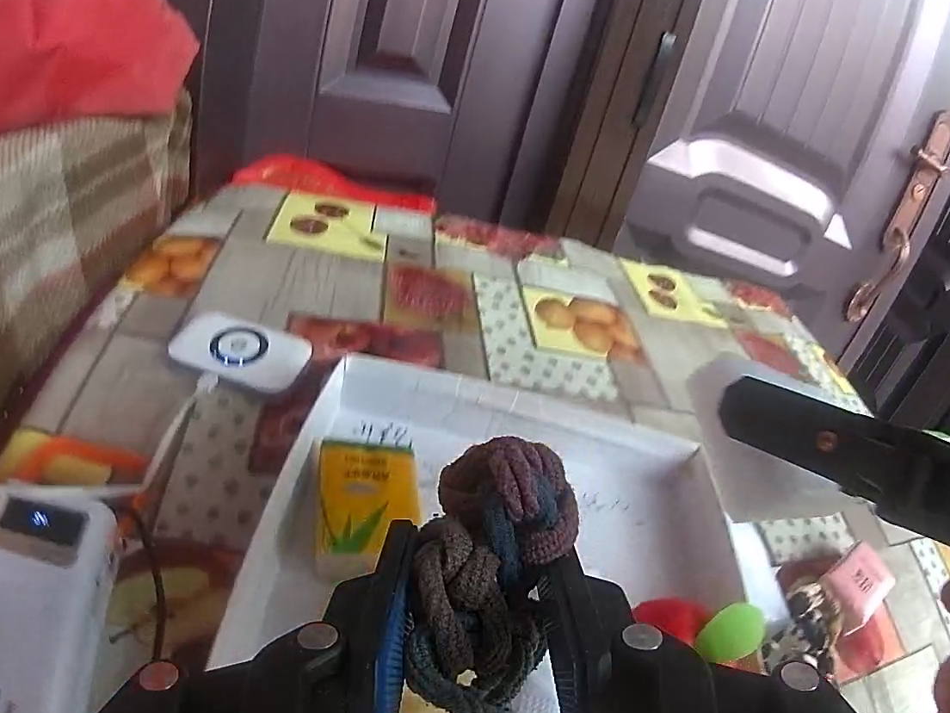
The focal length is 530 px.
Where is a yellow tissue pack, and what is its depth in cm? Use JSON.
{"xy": [369, 489], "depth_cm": 26.1}
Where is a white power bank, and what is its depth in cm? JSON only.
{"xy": [58, 594], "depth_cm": 16.4}
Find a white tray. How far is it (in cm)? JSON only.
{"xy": [656, 532], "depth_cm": 33.1}
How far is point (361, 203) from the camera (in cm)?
56.6
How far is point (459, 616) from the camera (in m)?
0.10
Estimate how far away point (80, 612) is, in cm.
16.7
